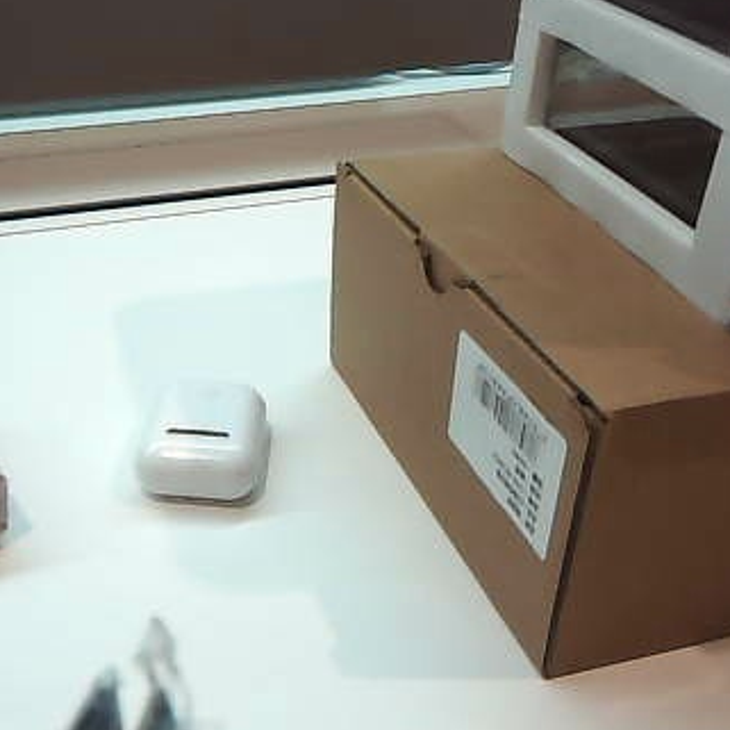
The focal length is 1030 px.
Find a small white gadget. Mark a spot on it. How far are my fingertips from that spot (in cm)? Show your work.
Where the fingertips would meet: at (132, 728), depth ≈ 9.5 cm
Small white gadget: at (205, 442), depth ≈ 34.5 cm
Ahead = object depth - fingertip depth = 34.5 - 9.5 = 25.0 cm
Right of the fingertips ≈ 0.0 cm
Down from the fingertips ≈ 0.5 cm
Distance = √(ahead² + right² + down²) = √(25.0² + 0.0² + 0.5²) = 25.0 cm
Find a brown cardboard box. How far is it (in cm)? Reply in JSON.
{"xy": [710, 487], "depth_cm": 27.2}
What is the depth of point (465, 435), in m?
0.314
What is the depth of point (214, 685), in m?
0.288
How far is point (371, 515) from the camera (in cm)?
34.8
